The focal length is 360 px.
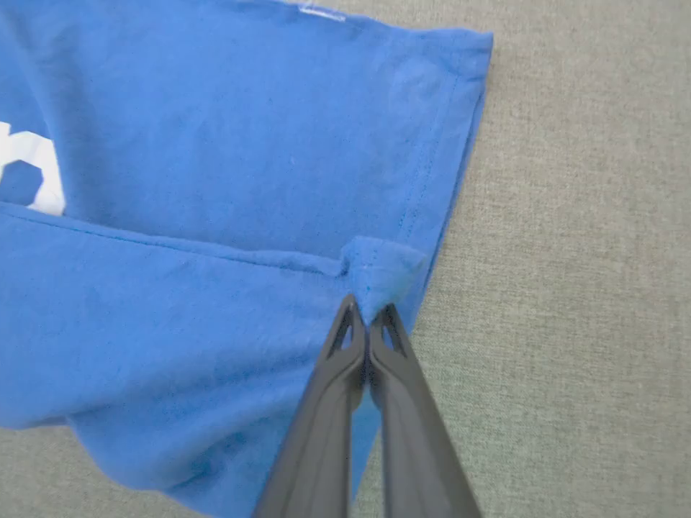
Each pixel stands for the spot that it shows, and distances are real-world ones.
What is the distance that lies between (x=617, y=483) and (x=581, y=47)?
0.689ft

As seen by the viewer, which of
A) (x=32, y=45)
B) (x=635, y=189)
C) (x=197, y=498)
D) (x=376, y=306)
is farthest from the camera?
(x=32, y=45)

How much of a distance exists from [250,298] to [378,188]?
0.242 ft

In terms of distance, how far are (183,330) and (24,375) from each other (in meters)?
0.063

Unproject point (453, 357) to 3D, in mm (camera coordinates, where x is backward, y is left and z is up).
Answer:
(-145, -45, -41)

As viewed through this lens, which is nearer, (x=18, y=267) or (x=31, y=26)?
(x=18, y=267)

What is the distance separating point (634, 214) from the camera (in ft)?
0.498

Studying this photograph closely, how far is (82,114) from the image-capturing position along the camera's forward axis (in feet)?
0.605

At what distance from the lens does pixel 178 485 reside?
0.135 metres

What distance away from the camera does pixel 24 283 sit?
144 mm

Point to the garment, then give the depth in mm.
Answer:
(197,129), 176 mm

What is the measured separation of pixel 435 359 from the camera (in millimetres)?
145

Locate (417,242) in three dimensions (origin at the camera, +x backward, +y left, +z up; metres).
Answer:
(-0.151, -0.031, 0.007)

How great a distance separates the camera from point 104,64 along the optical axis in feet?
0.631

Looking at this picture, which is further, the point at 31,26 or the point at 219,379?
the point at 31,26

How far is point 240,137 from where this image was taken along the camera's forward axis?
17.4cm

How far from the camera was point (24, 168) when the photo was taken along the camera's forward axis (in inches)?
7.02
